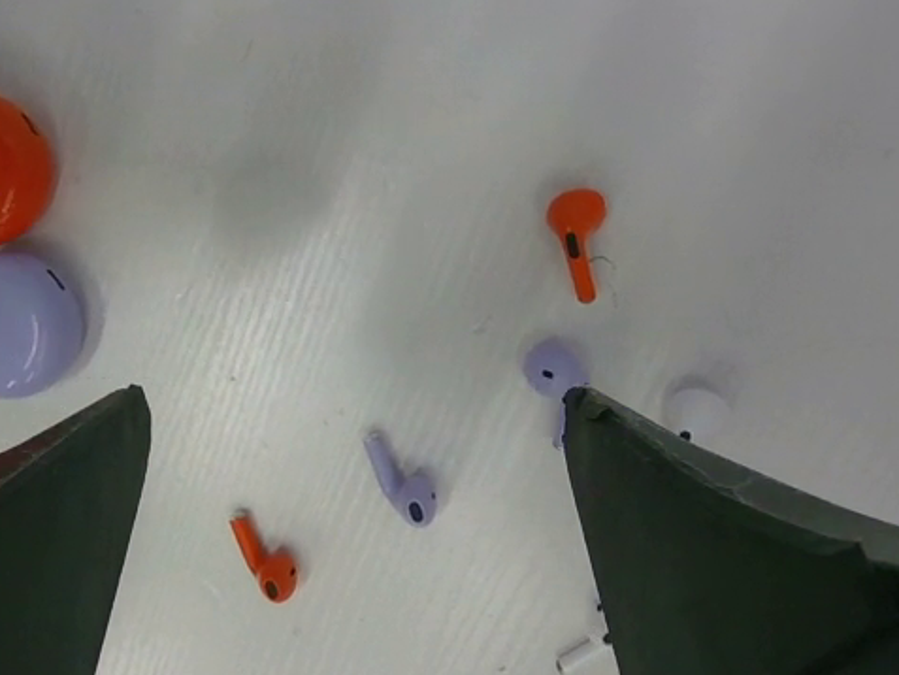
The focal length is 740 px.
Query: Someone told to hand over the right one of the purple round disc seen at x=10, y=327 and the purple earbud seen at x=411, y=494, as seen in this photo, gives the purple round disc. Was that wrong?
Result: Yes.
Query: If this photo were printed on clear film and viewed from the front, would the purple round disc be on the right or left of the purple earbud seen at x=411, y=494?
Result: Left.
Query: Ranking the objects by how close they appear to the image's bottom edge, closest first, does the purple earbud seen at x=411, y=494 rank above the purple round disc?
Result: Yes.
